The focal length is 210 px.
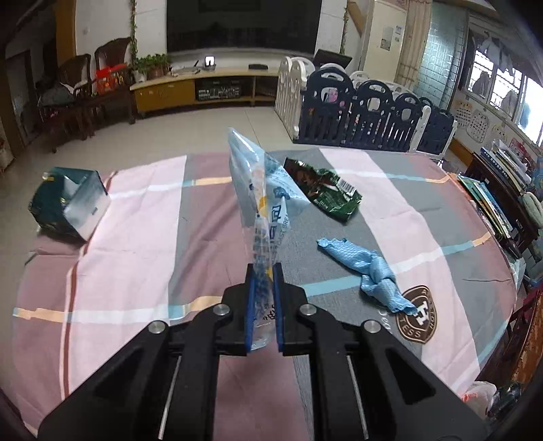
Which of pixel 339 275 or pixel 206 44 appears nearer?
pixel 339 275

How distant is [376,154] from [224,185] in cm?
38.5

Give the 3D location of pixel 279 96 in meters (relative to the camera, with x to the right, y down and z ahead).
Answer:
(0.153, -1.119, 1.693)

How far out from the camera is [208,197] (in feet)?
0.974

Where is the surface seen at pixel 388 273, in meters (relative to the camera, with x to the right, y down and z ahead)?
(0.136, 0.060, 0.190)

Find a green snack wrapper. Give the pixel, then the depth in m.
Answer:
(325, 188), 0.295 m

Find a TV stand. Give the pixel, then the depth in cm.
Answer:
[203,88], 168.5 cm

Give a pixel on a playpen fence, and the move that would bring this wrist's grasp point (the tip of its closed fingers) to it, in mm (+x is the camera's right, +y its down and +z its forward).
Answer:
(373,115), offset (832, -806, 1136)

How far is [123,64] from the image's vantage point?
138.0 centimetres

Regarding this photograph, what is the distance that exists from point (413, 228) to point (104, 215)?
0.498 meters

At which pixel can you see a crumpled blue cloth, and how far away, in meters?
(369, 271), 0.210 meters

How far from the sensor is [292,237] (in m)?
0.259

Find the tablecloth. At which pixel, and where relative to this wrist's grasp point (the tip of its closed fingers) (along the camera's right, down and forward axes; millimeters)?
[135, 237], offset (-166, -9, 106)

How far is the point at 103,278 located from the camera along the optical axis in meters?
0.191

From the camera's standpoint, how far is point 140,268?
0.209m

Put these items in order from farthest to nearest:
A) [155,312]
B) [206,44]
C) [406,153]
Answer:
[206,44], [406,153], [155,312]

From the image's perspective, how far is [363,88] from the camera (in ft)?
3.627

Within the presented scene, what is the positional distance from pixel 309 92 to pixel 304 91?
3.4cm

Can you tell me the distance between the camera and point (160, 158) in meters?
1.253

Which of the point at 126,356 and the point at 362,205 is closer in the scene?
the point at 126,356

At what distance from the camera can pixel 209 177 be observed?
1.083ft

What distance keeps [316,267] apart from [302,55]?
2.561 meters

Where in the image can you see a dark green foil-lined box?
(68, 203)
